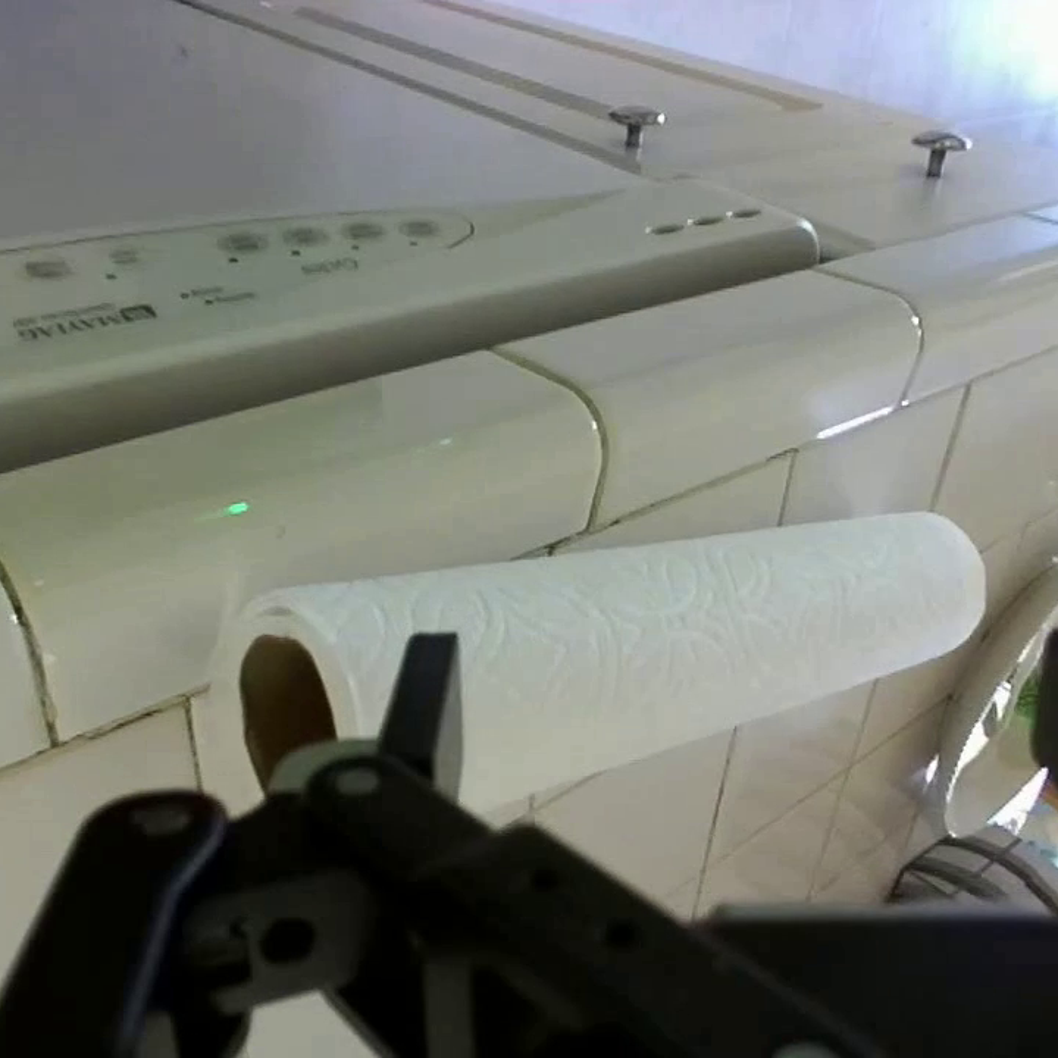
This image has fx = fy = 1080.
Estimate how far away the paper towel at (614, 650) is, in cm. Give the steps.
Real span ≈ 5.6 cm
Edge pixels: (602, 550), (629, 763)
Apparent span = √((629 − 602)² + (763 − 550)²) = 215 px
Depth = focal length × real span / apparent span = 1080 × 5.6 / 215 = 28.1 cm
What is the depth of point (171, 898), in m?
0.096
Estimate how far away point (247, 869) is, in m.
0.109
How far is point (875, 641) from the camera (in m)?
0.342
